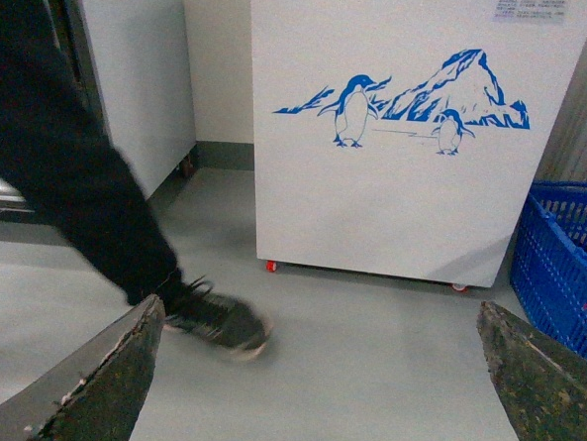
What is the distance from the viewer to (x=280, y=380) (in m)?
0.717

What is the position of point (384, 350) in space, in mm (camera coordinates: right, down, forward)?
(176, 251, 761)

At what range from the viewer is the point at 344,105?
695mm

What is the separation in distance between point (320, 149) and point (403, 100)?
167 millimetres

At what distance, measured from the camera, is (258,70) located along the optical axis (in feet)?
2.260

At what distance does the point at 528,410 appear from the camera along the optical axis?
0.082 meters

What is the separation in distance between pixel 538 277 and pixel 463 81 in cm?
41.3

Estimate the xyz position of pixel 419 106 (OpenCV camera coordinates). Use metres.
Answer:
(0.212, -0.192, 0.673)

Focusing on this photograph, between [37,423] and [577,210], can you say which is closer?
[37,423]

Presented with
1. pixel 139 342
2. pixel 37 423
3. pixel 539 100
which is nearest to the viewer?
pixel 37 423

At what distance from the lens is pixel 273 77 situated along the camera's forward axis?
691 millimetres

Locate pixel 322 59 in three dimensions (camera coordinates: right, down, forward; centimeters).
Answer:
(4.8, -26.7, 66.4)

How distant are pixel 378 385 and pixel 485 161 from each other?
44.2 cm

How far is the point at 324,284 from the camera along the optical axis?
877 millimetres

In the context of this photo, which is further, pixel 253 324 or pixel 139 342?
pixel 253 324

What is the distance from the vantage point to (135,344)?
0.082 m

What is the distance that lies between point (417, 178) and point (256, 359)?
17.97 inches

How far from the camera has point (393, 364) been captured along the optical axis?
73.8 cm

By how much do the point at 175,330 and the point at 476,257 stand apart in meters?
0.628

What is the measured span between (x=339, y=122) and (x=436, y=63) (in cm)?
18.0

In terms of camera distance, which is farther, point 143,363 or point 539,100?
point 539,100

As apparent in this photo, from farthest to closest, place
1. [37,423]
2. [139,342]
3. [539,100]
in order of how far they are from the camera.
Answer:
[539,100] > [139,342] > [37,423]

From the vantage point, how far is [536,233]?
2.578ft
